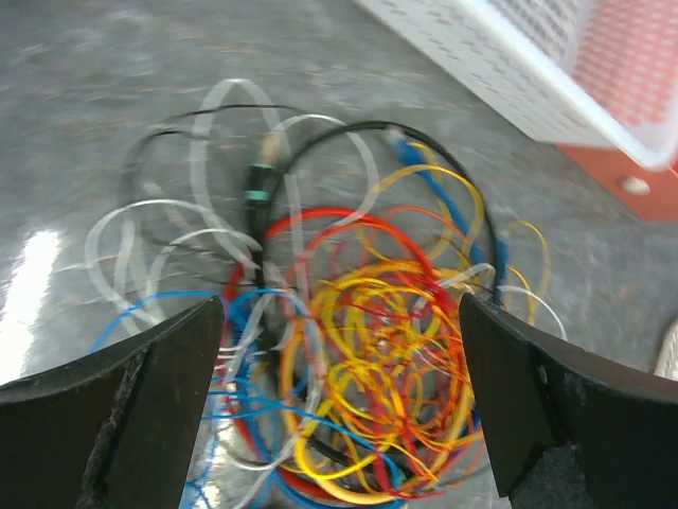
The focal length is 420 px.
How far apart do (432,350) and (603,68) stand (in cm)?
29.5

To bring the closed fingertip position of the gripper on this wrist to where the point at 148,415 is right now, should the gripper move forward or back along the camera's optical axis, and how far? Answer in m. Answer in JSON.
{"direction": "back", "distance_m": 0.056}

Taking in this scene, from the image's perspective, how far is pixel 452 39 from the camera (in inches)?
10.96

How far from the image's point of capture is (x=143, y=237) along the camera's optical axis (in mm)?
248

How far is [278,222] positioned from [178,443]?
7.34 inches

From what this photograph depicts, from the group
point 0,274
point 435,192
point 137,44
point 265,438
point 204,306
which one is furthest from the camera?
point 435,192

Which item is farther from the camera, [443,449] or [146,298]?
[443,449]

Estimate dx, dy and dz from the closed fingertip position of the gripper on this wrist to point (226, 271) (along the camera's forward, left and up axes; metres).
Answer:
(0.119, 0.075, 0.008)

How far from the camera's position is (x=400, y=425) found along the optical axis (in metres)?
0.27

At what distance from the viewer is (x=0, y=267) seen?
0.22m

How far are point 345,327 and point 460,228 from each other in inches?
5.29

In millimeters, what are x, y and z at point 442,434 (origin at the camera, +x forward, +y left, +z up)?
(323, -76, -139)

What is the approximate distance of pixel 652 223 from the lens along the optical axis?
1.574ft

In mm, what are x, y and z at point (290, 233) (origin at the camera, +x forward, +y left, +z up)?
(286, 37, 15)

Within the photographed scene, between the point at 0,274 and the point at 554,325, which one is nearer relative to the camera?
the point at 0,274

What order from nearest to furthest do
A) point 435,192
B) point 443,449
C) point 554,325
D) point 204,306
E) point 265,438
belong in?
point 204,306, point 265,438, point 443,449, point 435,192, point 554,325

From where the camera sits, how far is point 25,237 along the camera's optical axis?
0.730ft

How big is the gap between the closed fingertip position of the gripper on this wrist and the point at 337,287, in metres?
0.15

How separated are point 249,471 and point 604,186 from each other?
1.406ft

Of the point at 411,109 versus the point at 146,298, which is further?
the point at 411,109

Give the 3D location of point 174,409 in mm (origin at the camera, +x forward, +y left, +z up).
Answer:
(106, 44, -40)

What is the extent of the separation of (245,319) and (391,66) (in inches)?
8.60

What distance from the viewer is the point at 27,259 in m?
0.22

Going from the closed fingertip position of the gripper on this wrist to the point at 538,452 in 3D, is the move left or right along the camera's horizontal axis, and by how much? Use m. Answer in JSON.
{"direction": "right", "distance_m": 0.044}

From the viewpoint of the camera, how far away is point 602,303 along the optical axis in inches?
17.46

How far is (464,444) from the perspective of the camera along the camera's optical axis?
32.8cm
